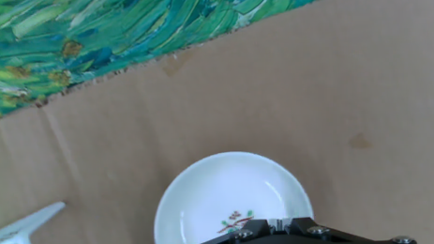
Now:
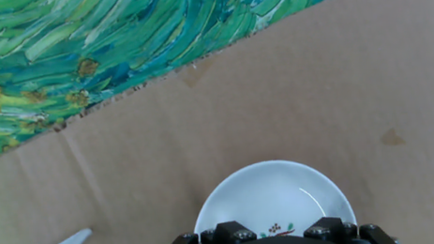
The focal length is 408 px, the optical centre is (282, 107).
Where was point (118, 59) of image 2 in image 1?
[101, 43]
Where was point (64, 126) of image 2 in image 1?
[45, 102]
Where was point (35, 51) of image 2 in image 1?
[22, 28]
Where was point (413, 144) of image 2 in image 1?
[377, 148]
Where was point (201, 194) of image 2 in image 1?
[168, 178]
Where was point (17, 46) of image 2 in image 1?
[5, 22]
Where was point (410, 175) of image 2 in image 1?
[370, 177]
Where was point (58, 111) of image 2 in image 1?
[40, 88]
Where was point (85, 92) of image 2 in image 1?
[68, 72]
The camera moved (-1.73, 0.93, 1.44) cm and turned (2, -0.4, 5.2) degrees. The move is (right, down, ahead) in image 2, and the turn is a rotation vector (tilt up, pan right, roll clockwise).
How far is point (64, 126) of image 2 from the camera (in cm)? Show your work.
In image 1: (45, 102)
Lens distortion: small
Corrected for the turn = (45, 102) rotated by (-2, 0.4, -5.2) degrees = (50, 138)
Shift in x = 50 - 64 = -14 px
Pixels from centre = 50 - 282 = -232 px
Depth = (focal length × move right - pixels from centre × move ahead) / shift = (408 × (-1.73) - (-232) × 1.44) / (-14) = (-705.84 - (-334.08)) / (-14) = -371.76 / (-14) = 26.6 cm
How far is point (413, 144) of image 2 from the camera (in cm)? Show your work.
In image 1: (377, 148)
Lens distortion: small
Corrected for the turn = (377, 148) rotated by (-2, 0.4, -5.2) degrees = (384, 154)
Shift in x = 384 - 413 = -29 px
Pixels from centre = 384 - 282 = 102 px
Depth = (focal length × move right - pixels from centre × move ahead) / shift = (408 × (-1.73) - 102 × 1.44) / (-29) = (-705.84 - 146.88) / (-29) = -852.72 / (-29) = 29.4 cm
